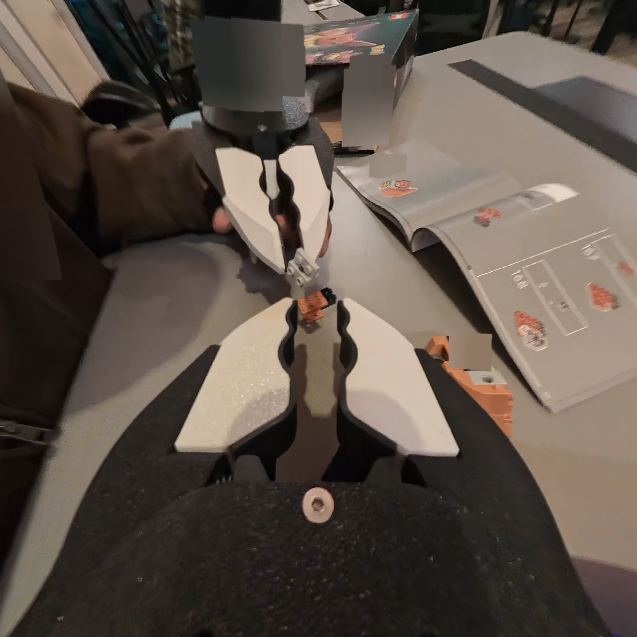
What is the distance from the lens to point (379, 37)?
0.417 m

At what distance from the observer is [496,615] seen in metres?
0.039

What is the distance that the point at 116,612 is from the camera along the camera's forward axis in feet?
0.125

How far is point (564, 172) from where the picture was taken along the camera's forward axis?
294 mm

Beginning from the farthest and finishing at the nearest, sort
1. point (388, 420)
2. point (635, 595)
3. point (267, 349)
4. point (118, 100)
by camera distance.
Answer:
1. point (118, 100)
2. point (635, 595)
3. point (267, 349)
4. point (388, 420)

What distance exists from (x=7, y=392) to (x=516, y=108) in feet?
2.121

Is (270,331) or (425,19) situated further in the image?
(425,19)

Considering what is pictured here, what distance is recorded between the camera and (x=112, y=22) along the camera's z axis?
1.376 meters

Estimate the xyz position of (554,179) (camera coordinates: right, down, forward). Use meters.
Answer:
(0.256, -0.151, 0.290)

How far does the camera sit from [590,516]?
0.140m

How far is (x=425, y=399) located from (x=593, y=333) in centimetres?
19.1

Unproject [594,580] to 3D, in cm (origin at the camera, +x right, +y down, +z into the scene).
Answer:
(13.2, 12.5, 12.7)

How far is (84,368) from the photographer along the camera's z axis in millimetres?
239

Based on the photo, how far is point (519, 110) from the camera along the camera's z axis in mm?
381

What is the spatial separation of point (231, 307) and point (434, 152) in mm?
324

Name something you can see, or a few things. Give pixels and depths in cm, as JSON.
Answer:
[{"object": "open instruction booklet", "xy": [517, 258], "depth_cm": 20.1}]

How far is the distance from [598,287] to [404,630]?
0.840 feet
